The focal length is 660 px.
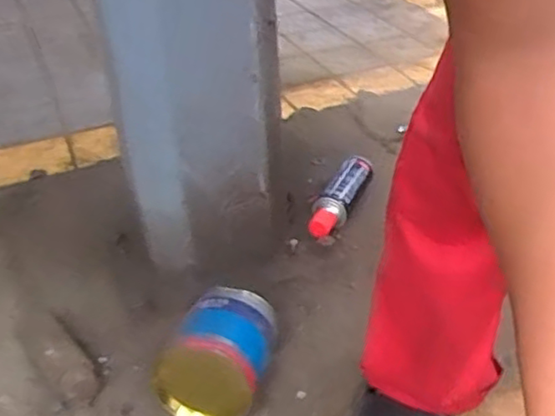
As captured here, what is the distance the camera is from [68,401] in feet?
2.641

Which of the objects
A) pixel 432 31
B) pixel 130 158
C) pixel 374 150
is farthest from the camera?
pixel 432 31

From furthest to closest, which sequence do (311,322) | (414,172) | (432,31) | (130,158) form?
(432,31) > (311,322) > (130,158) > (414,172)

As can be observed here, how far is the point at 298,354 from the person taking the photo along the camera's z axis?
2.793 ft

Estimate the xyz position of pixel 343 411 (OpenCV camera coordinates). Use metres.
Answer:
(0.077, 0.233, 0.761)

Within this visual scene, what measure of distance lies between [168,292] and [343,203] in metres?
0.311

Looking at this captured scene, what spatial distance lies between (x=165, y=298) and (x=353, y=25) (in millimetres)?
1232

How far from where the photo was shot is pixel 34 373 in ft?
2.713

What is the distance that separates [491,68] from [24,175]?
43.70 inches

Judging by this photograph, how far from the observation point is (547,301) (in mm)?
340

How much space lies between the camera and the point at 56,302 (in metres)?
0.968

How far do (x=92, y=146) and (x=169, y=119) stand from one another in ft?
1.898

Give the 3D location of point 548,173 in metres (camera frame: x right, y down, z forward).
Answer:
(0.139, -0.018, 0.328)

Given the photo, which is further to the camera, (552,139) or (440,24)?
(440,24)

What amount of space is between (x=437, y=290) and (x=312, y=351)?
326 millimetres

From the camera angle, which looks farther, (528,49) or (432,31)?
(432,31)

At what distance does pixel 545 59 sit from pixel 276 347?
0.602m

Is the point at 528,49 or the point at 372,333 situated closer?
the point at 528,49

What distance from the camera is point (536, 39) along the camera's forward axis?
31.5 centimetres

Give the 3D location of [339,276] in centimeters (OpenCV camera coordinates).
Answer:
(9.0, 9.9, 94.5)

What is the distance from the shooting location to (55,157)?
4.271 ft

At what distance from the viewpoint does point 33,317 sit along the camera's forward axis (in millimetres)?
912

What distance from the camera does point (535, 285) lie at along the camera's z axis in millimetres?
342
